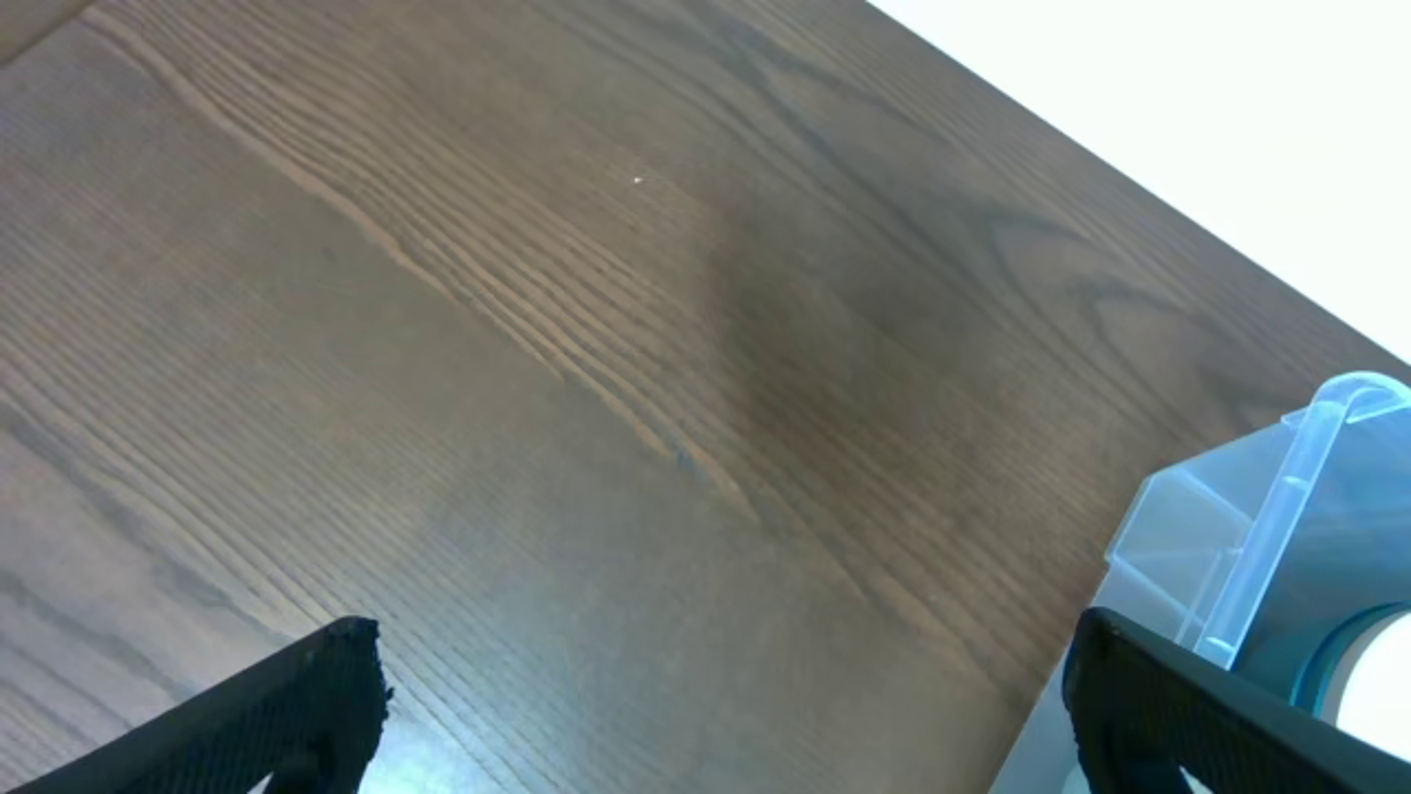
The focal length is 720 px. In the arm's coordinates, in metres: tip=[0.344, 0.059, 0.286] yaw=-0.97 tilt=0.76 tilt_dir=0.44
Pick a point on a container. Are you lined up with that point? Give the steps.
Container: pixel (1262, 543)
Spot straight below the gripper: (622, 623)
Gap right in the picture ~ 0.249 m
Gap up in the picture ~ 0.032 m
Picture right, in the arm's axes = (cos(yaw), sin(yaw)) = (cos(-0.97), sin(-0.97)) = (0.565, -0.825)
Picture up, in the arm's axes = (-sin(yaw), cos(yaw)) = (0.825, 0.565)
Move = gap right * picture right + gap up * picture up = 0.249 * (0.565, -0.825) + 0.032 * (0.825, 0.565) = (0.167, -0.187) m
Target = tip + move = (0.344, 0.059) + (0.167, -0.187) = (0.511, -0.128) m
Length of the move = sqrt(0.167**2 + (-0.187)**2) = 0.251 m
Lined up (within 0.02 m)? 0.251 >= 0.02, so no
